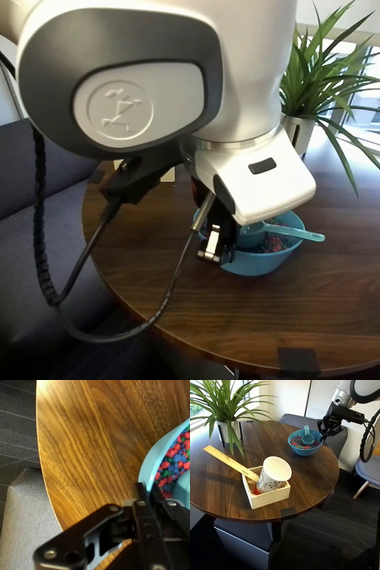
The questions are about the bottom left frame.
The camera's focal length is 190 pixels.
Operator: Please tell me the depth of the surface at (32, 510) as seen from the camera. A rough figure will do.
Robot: 41 in
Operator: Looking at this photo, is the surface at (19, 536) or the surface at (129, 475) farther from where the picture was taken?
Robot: the surface at (19, 536)
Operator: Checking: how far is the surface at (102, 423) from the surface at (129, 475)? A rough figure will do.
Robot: 3 in
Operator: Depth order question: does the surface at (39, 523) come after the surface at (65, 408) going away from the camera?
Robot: yep
